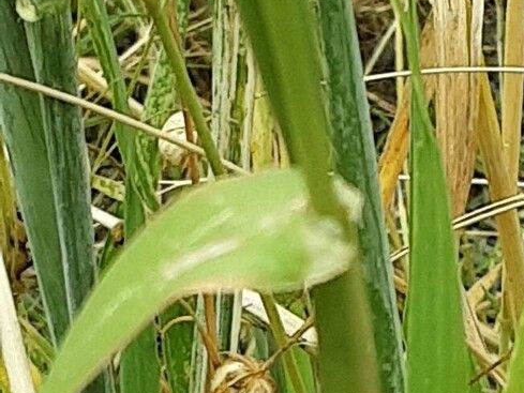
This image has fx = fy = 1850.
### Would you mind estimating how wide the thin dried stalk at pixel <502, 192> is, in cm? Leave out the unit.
0.3

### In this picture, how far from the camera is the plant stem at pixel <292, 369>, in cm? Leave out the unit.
19.4

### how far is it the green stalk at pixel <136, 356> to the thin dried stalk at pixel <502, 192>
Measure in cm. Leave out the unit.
5.2

